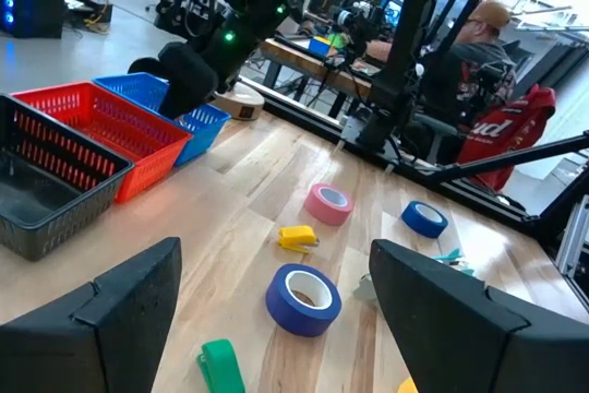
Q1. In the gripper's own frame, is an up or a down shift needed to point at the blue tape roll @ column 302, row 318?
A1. The gripper should go down.

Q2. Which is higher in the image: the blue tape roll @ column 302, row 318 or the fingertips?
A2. In the image, the fingertips appear higher than the blue tape roll @ column 302, row 318.

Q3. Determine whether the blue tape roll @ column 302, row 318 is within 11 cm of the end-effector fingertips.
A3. nope

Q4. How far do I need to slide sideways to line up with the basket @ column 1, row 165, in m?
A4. 0.247 m to the left.

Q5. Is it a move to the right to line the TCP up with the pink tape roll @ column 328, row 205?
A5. yep

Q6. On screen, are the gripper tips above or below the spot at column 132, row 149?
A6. In the picture, the gripper tips are below the spot at column 132, row 149.

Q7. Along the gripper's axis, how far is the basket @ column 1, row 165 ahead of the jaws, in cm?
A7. Close to 23.3 cm.

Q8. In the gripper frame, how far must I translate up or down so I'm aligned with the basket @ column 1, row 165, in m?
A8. Move 0.029 m down.

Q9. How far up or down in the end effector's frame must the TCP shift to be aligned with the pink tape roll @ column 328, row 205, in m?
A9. Move the gripper 0.107 m down.

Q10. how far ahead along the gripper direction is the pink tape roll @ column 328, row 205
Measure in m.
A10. The pink tape roll @ column 328, row 205: 0.328 m.

